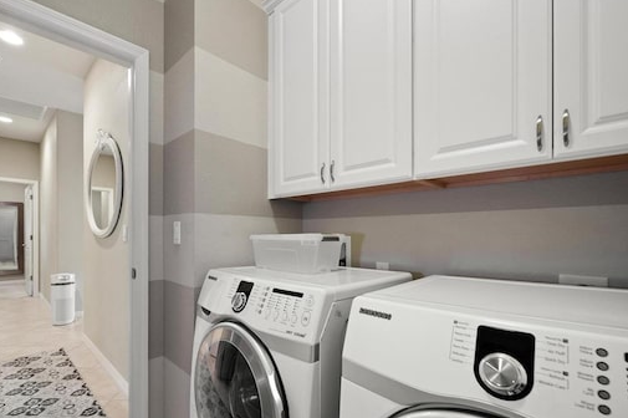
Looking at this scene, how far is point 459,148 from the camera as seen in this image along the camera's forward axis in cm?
118

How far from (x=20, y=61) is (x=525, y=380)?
418cm

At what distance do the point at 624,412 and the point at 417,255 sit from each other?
3.41 feet

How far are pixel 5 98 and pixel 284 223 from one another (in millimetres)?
4209

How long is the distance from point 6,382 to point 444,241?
3209 millimetres

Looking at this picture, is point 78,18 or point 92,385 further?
point 92,385

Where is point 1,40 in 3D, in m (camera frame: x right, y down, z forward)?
(-2.51, -1.35, 2.49)

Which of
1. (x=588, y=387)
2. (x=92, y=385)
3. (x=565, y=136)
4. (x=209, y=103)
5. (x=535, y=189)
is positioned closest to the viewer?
(x=588, y=387)

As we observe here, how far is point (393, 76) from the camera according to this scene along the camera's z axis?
132 centimetres

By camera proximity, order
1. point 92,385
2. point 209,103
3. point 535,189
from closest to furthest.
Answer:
point 535,189, point 209,103, point 92,385

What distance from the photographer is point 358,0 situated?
1428mm

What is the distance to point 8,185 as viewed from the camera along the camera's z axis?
6.89 m

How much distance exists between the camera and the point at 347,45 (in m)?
1.47

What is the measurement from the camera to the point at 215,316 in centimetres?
127

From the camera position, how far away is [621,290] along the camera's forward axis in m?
1.04

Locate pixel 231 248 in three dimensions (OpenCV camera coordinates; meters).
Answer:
(-0.43, 0.20, 1.65)

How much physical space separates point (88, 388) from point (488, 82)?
3043 mm

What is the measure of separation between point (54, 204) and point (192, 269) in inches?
158

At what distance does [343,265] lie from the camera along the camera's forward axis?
1.71 metres

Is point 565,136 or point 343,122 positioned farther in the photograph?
point 343,122

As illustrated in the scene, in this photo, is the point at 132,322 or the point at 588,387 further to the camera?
the point at 132,322

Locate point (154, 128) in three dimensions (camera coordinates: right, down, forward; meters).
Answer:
(-0.87, -0.44, 1.74)

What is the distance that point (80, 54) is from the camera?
2.79m
